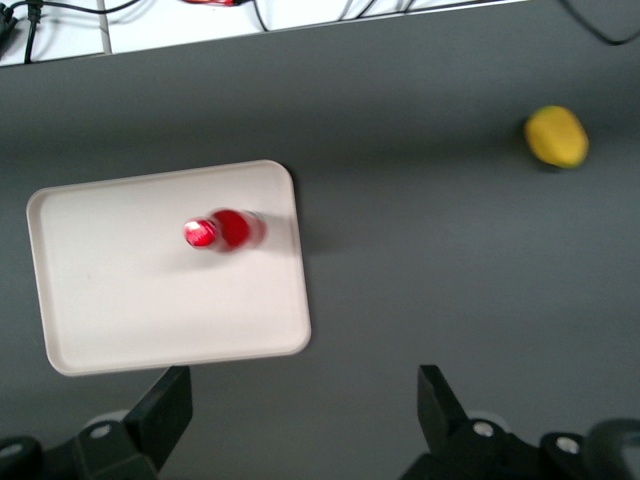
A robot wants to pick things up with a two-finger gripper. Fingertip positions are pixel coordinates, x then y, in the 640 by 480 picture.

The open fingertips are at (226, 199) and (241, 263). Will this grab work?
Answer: No

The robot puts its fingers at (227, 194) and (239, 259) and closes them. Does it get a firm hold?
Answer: No

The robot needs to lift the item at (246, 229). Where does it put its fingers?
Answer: [[217, 208], [217, 260]]

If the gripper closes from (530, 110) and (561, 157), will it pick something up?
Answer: No

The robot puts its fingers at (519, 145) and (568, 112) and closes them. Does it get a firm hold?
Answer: Yes

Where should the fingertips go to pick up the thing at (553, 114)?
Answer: [[521, 121], [571, 167]]

